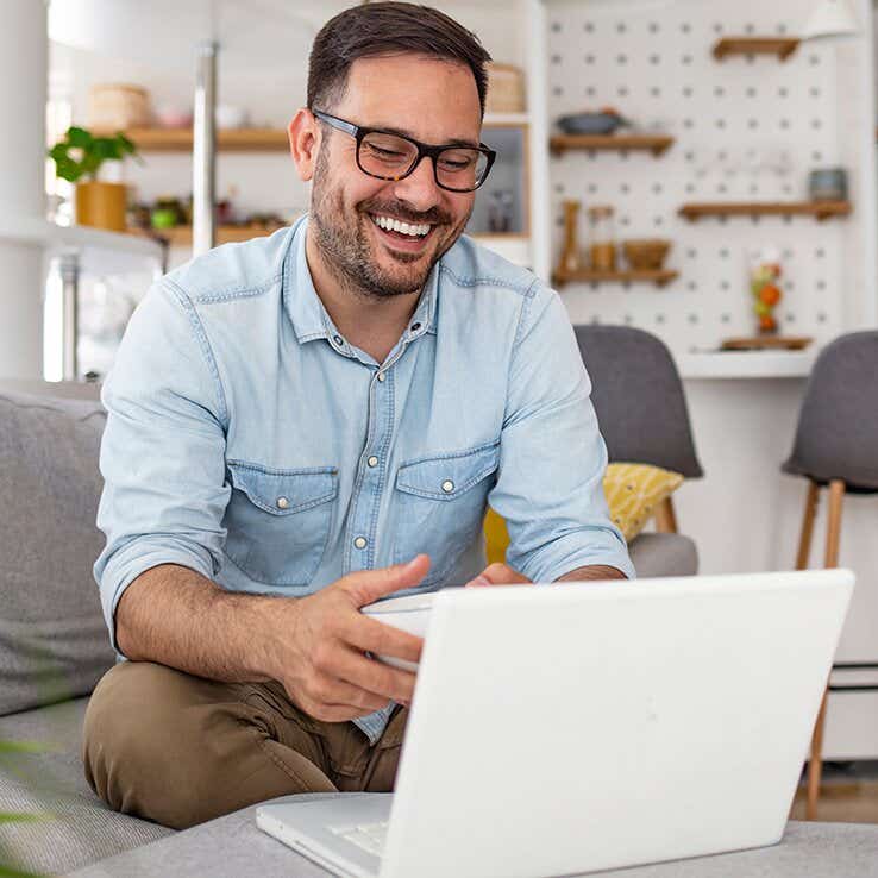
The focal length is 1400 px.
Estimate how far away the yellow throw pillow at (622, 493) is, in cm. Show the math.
Endpoints: (485, 517), (682, 484)
True span ≈ 33.4 cm
Span in the image = √((682 - 485)² + (517 - 484)²) = 200 px
Distance from the camera = focal length · true span / span in the image = 1400 · 33.4 / 200 = 233.8 cm
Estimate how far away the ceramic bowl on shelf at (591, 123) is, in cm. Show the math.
Endpoints: (554, 123), (628, 121)
True span ≈ 28.5 cm
Span in the image = √((628 - 554)² + (123 - 121)²) = 74 px
Distance from the camera = focal length · true span / span in the image = 1400 · 28.5 / 74 = 539.2 cm
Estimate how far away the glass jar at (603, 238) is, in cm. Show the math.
Endpoints: (601, 205), (606, 272)
True span ≈ 27.2 cm
Span in the image = √((606 - 601)² + (272 - 205)²) = 67 px
Distance from the camera = focal length · true span / span in the image = 1400 · 27.2 / 67 = 568.4 cm
